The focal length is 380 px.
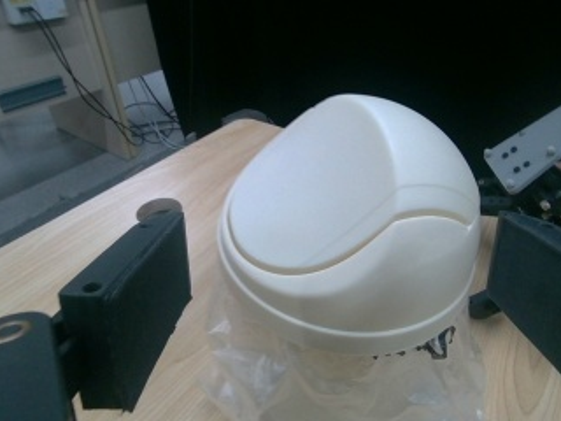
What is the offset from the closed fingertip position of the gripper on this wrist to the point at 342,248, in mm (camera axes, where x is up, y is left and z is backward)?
(-7, -9, -35)

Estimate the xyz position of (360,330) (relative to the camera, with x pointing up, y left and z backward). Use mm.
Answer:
(-48, -32, -151)

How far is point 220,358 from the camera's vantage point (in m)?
0.187

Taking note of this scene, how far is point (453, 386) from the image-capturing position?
19.5 centimetres

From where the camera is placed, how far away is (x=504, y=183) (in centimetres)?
27.0

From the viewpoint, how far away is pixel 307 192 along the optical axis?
0.168 metres

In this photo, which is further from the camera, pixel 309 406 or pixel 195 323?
pixel 195 323

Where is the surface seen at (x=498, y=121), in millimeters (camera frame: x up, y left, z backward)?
(203, -500, -844)

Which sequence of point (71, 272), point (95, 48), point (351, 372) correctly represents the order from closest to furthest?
point (351, 372) → point (71, 272) → point (95, 48)

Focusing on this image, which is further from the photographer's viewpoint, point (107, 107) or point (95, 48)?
point (107, 107)

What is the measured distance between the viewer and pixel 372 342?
154mm

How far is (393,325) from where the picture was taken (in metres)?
0.152

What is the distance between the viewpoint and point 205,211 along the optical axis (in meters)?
0.431

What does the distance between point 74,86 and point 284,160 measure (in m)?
1.469

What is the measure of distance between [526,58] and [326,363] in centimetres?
85.1

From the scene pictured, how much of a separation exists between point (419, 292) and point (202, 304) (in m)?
0.223

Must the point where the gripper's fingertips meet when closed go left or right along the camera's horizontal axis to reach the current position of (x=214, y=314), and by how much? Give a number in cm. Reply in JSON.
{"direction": "left", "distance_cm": 4.9}

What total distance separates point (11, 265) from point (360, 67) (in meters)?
0.947

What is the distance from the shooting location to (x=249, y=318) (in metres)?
0.175

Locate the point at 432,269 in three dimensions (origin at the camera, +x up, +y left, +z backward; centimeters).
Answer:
(-2.3, -5.9, -14.6)

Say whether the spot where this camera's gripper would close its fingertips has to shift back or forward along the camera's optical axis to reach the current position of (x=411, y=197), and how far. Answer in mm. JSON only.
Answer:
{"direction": "forward", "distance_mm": 28}

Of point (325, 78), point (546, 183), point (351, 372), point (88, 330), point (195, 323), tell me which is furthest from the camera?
point (325, 78)

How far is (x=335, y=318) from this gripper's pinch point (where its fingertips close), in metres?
0.052

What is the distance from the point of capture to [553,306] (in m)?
0.075

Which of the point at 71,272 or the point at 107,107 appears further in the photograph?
the point at 107,107

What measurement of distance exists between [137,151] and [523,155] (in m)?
1.667

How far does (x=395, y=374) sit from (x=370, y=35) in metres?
0.990
